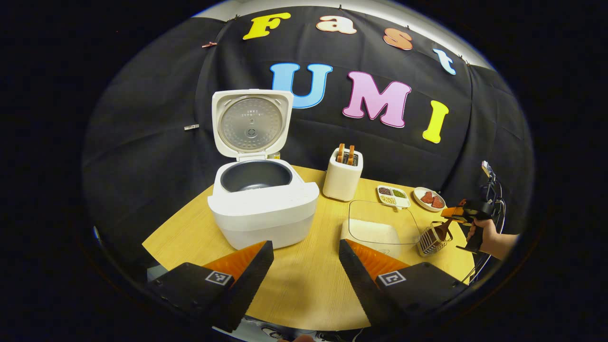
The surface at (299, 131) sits 75.9cm from the camera.
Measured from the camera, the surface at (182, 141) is 67.3cm away.
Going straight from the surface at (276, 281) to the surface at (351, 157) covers 49.2cm.
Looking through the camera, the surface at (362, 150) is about 74.7cm away.
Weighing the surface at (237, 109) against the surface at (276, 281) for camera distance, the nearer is the surface at (276, 281).
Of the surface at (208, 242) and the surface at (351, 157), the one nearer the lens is the surface at (208, 242).
